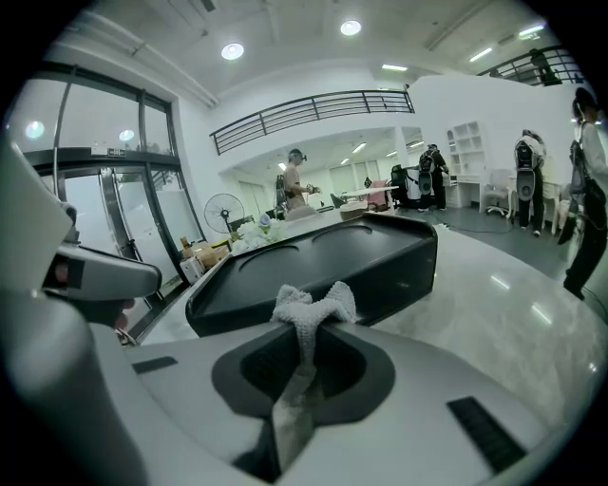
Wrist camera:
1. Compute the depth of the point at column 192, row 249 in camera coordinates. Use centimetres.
It's about 205.7 cm away.
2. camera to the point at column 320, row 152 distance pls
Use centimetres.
The depth is 414.9 cm.
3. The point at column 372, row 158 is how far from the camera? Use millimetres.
4397 mm.
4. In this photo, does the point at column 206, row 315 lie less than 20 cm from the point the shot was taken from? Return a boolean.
True
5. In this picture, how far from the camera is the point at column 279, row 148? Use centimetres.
Approximately 325.0 cm.
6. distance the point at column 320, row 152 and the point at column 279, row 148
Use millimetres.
Best guess: 1547 mm.
